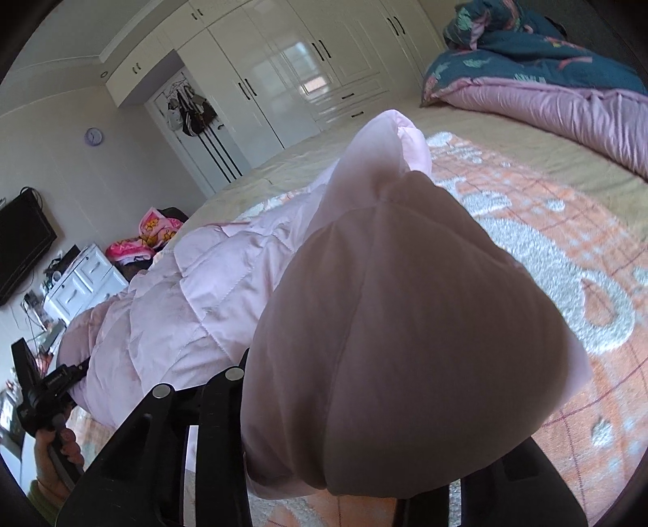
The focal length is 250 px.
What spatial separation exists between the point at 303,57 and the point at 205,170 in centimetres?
194.8

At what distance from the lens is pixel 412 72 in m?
1.75

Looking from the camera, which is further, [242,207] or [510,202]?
[242,207]

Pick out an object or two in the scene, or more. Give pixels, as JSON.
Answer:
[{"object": "teal floral quilt", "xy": [547, 69]}, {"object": "jacket", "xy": [170, 308]}, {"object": "wall TV", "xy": [20, 251]}]

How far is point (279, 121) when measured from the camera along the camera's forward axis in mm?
2103

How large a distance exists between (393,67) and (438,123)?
193.0 centimetres

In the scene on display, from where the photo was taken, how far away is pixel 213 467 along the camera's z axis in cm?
4.2

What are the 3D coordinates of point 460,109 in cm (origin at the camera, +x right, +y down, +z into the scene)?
(46.7, -53.0, 62.2)

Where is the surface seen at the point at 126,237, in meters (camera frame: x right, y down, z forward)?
(-1.763, -0.255, 1.708)

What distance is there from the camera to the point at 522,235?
17.7 cm

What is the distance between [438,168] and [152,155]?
10.405 ft

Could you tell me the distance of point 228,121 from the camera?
6.804 feet

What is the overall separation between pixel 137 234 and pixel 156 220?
0.26 m

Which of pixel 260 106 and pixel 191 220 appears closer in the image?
pixel 191 220

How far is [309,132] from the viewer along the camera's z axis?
218.1cm

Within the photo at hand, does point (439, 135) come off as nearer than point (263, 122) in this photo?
Yes

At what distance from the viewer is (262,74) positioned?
179.2 cm

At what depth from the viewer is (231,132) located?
84.49 inches
